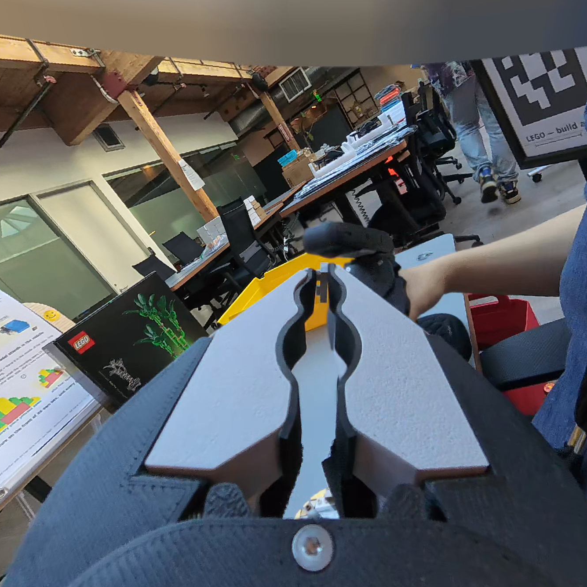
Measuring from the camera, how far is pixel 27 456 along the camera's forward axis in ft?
1.78

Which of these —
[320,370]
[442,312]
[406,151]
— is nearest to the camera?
[442,312]

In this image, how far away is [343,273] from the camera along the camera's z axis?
0.12m

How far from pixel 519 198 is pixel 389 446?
9.521 ft

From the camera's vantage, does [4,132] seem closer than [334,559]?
No

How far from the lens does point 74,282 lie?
4.79 metres

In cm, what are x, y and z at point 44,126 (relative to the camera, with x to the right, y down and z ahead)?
(-334.4, -226.3, 522.1)

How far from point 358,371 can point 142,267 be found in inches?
155.65

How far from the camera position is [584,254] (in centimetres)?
19.8

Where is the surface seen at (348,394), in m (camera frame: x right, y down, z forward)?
(0.013, 0.023, 0.077)

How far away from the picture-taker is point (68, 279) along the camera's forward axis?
4.76m

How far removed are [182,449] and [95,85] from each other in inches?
232.75

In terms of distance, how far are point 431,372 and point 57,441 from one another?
650 millimetres

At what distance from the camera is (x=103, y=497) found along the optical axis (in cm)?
6.3

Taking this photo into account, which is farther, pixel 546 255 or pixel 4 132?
pixel 4 132

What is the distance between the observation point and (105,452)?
0.230 ft

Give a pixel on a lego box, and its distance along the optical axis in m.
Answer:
[126, 340], 0.580 m

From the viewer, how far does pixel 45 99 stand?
200.22 inches
